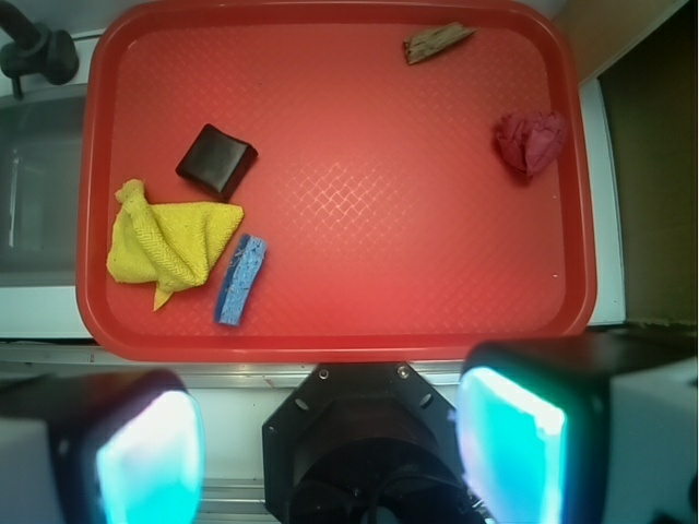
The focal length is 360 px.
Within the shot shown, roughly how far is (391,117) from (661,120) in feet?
0.696

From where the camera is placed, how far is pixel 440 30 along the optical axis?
29.0cm

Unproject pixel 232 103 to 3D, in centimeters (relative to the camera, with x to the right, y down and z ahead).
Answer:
(-8.4, -13.8, 29.7)

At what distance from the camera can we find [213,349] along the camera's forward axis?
274mm

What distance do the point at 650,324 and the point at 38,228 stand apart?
0.519 m

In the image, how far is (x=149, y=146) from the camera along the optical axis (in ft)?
0.964

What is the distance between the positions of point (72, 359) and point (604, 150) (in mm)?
497

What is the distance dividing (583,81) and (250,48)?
283 millimetres

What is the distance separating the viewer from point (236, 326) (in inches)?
11.30

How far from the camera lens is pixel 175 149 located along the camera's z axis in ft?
0.965

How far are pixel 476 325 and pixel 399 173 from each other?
0.140 m

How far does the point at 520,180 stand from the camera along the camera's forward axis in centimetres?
29.7

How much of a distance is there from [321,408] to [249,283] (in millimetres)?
107

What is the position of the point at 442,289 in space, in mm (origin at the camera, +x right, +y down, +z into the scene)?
(90, 18, 292)

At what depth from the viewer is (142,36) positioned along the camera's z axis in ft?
0.983

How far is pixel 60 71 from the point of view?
0.291 m

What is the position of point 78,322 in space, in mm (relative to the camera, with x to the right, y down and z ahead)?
(-212, 46, 289)

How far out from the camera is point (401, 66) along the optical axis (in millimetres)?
301
